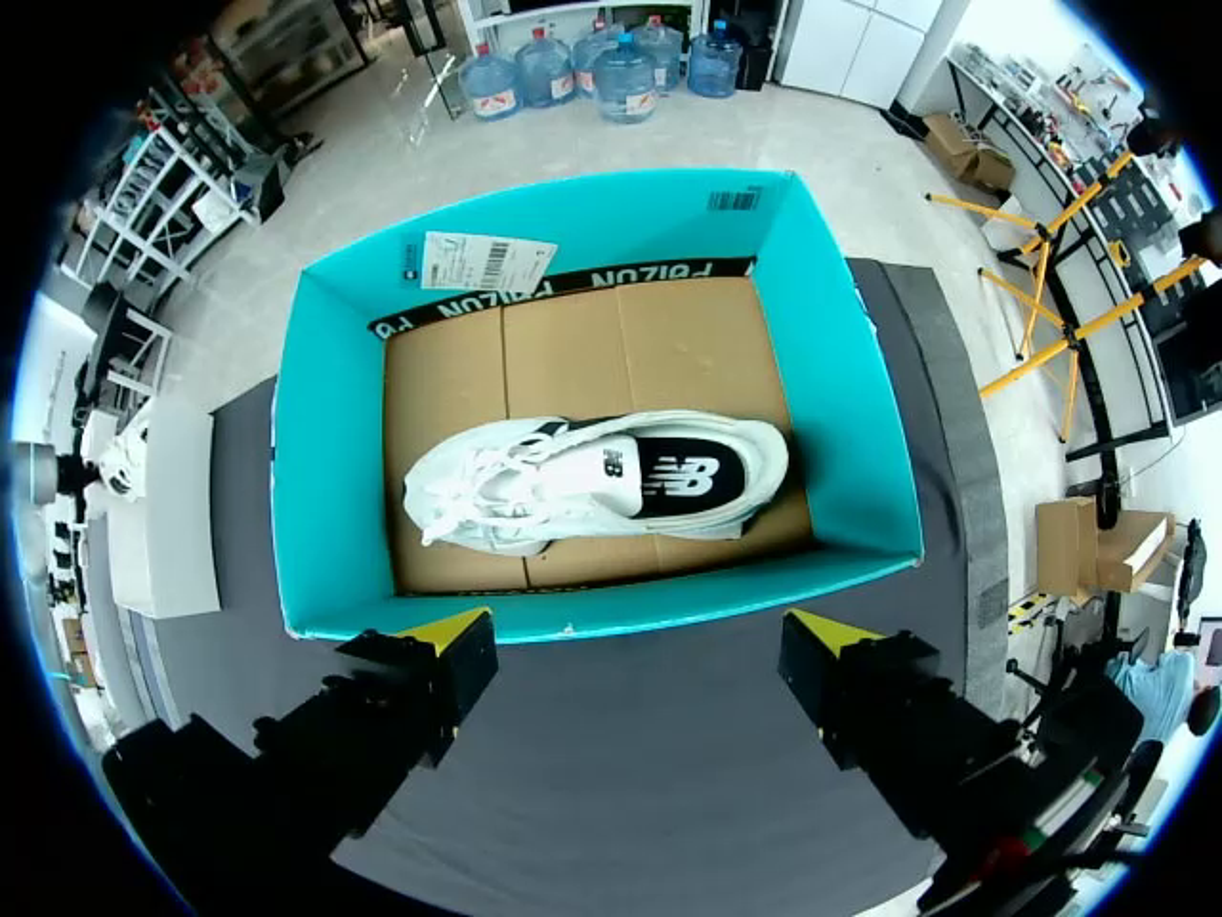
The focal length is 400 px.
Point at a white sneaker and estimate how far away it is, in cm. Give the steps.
Location: (506, 486)
Edge pixels: (590, 421), (600, 535)
Size in the image = sqrt((600 - 590)**2 + (535 - 421)**2) = 114 px
True size ~ 7.3 cm
Distance from the camera = focal length * true size / size in the image = 400 * 7.3 / 114 = 25.6 cm
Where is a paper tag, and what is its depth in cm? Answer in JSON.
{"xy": [461, 262], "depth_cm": 27.7}
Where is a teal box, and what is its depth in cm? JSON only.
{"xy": [673, 214], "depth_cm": 26.7}
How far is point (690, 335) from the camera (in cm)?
36.0
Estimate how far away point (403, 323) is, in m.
0.342
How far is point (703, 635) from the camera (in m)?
0.326
